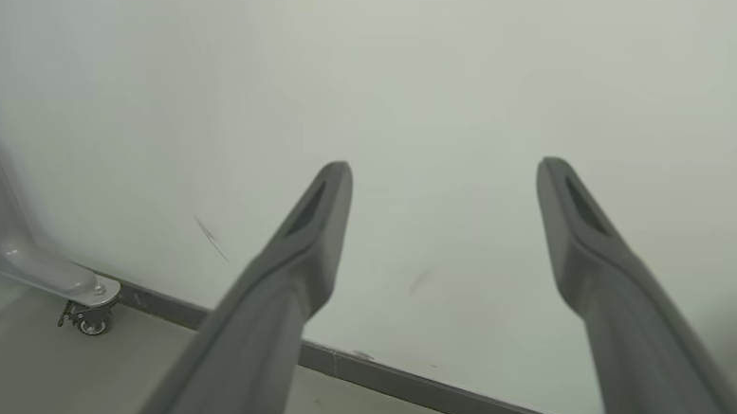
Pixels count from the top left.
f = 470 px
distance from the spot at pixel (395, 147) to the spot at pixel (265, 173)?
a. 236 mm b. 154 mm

b.

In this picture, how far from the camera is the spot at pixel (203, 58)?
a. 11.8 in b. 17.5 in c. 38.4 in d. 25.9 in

b.

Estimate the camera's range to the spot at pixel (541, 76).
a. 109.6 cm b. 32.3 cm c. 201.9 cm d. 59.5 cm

b.

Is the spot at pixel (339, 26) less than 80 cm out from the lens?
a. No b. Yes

b.

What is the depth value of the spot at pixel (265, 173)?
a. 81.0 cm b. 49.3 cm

b.

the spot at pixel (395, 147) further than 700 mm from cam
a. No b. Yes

a.

